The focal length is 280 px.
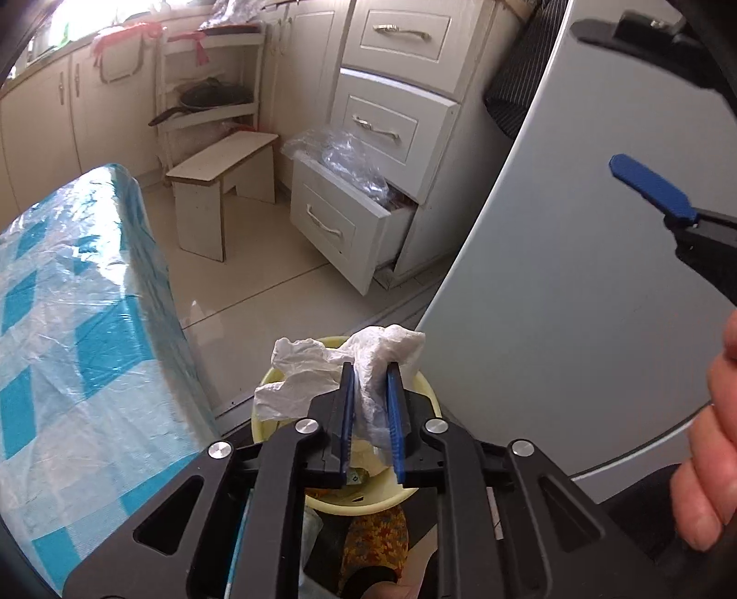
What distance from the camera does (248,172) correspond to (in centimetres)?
87.4

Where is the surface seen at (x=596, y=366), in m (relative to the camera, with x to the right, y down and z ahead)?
(0.279, 0.081, 0.253)

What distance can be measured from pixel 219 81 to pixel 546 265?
114.7cm

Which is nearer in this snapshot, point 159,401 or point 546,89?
point 159,401

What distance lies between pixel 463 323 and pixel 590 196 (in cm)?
24.9

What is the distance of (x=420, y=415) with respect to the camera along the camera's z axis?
8.6 centimetres

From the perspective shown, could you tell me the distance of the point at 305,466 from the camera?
6.5cm

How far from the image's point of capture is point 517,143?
0.753 feet

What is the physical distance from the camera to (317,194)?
614 millimetres

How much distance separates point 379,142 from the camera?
534mm

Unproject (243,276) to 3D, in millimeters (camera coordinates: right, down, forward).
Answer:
(-332, -64, 717)

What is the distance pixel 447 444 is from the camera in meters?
0.068

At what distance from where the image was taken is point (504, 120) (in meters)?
0.383

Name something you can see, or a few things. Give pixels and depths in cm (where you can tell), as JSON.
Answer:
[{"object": "pale yellow bin", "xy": [421, 385]}, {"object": "crumpled white tissue", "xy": [312, 369], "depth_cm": 11.9}, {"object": "open drawer", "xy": [341, 220], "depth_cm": 59.1}, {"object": "low stool", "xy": [226, 156], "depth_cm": 63.2}, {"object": "blue checked cloth", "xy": [69, 323]}, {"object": "grey fridge door", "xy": [553, 277], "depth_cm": 26.5}]

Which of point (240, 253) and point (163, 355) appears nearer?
point (163, 355)

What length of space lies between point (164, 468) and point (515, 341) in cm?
38.3

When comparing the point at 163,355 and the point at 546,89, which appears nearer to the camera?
the point at 163,355

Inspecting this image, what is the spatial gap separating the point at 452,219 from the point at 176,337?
2.070 feet
